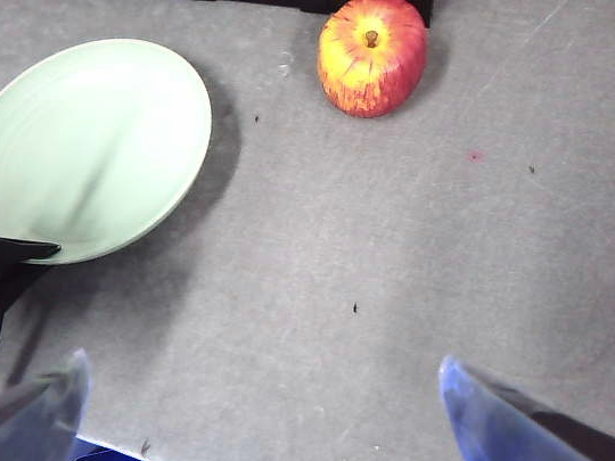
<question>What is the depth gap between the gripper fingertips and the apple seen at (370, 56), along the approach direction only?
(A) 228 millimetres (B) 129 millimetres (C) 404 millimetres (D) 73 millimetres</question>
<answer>A</answer>
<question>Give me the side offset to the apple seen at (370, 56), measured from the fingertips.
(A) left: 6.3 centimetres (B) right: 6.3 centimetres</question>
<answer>B</answer>
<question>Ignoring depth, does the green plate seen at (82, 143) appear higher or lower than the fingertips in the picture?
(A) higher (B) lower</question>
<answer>A</answer>
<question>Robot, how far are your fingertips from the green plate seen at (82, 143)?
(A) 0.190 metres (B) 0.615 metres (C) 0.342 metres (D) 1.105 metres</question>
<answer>C</answer>
